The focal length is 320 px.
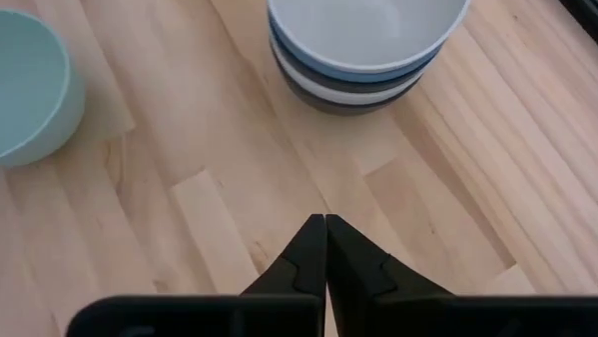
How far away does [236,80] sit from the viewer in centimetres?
36.4

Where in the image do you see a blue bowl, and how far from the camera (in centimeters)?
(360, 77), 23.9 centimeters

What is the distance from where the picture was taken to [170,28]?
37.9cm

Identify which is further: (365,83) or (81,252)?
(81,252)

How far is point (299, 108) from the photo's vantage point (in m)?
0.357

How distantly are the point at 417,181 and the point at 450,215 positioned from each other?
0.156 ft

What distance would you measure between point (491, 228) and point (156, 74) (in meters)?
0.397

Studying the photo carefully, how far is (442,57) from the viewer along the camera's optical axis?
0.381 metres

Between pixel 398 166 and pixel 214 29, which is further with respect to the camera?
pixel 214 29

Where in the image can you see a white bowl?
[368,21]

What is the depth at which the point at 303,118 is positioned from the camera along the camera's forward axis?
35.5 centimetres

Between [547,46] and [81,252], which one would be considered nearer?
[81,252]

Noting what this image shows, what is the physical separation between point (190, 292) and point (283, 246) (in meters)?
0.098

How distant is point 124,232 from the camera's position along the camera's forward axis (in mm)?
318

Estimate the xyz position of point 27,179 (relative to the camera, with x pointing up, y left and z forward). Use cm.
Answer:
(-1.1, 27.9, 32.9)

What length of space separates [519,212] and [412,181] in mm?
116

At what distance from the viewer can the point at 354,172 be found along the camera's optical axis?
34.1 cm

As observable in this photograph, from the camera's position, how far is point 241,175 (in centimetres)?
33.6

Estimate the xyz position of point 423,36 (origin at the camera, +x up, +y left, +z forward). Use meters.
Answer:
(0.110, -0.104, 0.270)
